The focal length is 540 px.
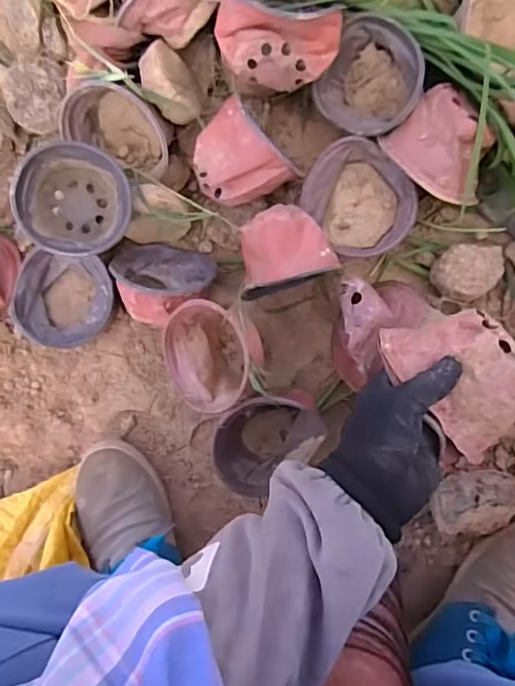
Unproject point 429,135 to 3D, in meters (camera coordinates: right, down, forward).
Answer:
(0.148, -0.179, 0.461)

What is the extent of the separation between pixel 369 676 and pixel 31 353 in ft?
1.51

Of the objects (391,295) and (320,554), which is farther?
(391,295)

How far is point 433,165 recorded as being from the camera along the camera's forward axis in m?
0.46

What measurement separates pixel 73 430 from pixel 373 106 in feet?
1.51

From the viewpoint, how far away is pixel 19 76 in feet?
1.82

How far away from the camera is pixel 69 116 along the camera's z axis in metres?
0.52

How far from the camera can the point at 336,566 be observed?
0.30 meters

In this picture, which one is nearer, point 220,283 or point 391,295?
point 391,295

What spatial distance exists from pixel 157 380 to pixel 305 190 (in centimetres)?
25.1

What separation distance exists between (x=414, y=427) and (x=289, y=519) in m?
0.10

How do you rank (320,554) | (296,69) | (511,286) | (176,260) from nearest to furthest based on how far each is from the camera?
1. (320,554)
2. (296,69)
3. (511,286)
4. (176,260)

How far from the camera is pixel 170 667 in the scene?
0.26 m

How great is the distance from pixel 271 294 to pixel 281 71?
0.20 metres

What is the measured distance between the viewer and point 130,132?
545mm

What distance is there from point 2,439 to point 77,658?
0.40 meters

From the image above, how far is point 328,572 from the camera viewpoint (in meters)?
0.30

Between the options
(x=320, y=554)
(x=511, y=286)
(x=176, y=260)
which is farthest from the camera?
(x=176, y=260)

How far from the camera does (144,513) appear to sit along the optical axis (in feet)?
1.76

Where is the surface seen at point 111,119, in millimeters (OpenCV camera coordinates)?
(-149, -229, 547)

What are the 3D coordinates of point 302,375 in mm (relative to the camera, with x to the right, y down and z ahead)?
(46, 33, 545)

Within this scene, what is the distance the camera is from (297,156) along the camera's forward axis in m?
0.57
